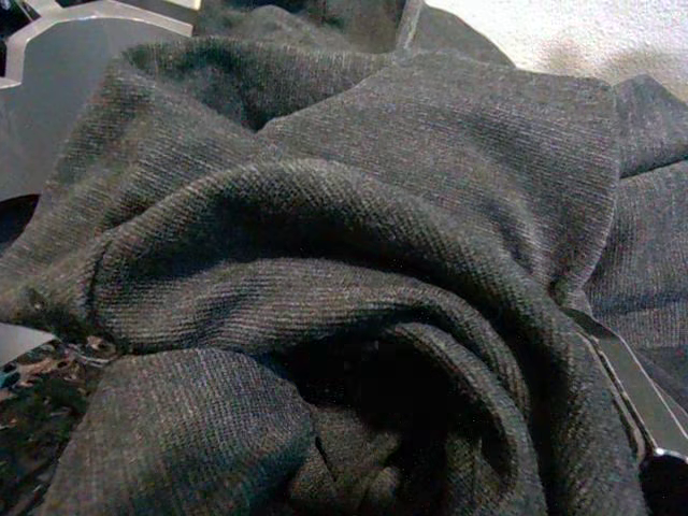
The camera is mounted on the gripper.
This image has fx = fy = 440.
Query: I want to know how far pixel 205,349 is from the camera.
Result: Approximately 6.4 centimeters.
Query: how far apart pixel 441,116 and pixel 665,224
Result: Roughly 6.3 centimeters in a straight line.
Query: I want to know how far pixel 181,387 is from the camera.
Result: Close to 6.1 centimeters.
